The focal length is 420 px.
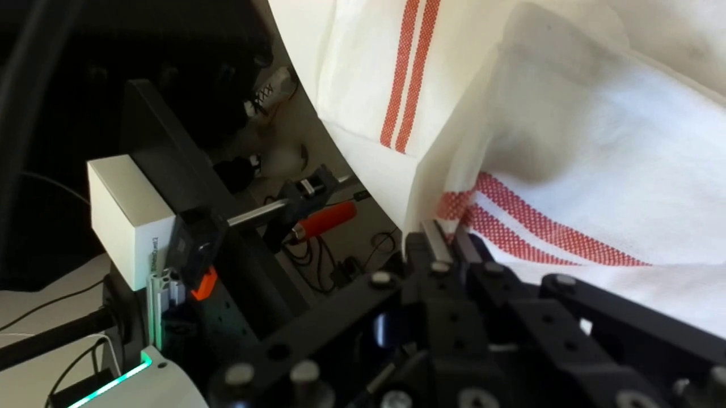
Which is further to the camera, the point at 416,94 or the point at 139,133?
the point at 139,133

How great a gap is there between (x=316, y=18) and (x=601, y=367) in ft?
1.13

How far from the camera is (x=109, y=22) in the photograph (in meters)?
1.16

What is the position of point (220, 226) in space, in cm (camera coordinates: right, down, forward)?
(-9.9, 1.5, 29.1)

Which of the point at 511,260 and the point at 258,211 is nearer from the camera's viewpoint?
the point at 511,260

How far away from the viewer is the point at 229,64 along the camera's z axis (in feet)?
4.98

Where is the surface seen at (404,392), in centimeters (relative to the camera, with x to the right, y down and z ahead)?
(0.9, 3.8, 8.5)

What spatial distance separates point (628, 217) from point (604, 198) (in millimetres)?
16

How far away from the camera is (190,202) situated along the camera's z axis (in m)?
0.37

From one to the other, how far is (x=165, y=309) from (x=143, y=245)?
0.216 ft

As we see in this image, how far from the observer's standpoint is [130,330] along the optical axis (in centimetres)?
64.8

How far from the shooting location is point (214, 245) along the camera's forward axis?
0.30 m

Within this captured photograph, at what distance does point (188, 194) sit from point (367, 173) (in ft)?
0.53

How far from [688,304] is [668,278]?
1.7 cm

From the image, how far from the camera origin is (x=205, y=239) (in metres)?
0.29

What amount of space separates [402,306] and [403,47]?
0.764 ft

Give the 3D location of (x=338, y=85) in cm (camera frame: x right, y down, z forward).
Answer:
(-1.9, -10.0, 34.9)

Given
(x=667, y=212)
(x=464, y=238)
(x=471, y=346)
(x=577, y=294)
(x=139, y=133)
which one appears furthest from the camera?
(x=139, y=133)

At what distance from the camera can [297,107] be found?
159.8cm

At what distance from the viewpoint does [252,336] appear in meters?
0.33

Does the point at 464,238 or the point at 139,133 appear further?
the point at 139,133

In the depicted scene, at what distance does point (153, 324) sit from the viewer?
1.357ft

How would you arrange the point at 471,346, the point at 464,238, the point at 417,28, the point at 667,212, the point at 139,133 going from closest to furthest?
the point at 471,346 → the point at 464,238 → the point at 667,212 → the point at 417,28 → the point at 139,133
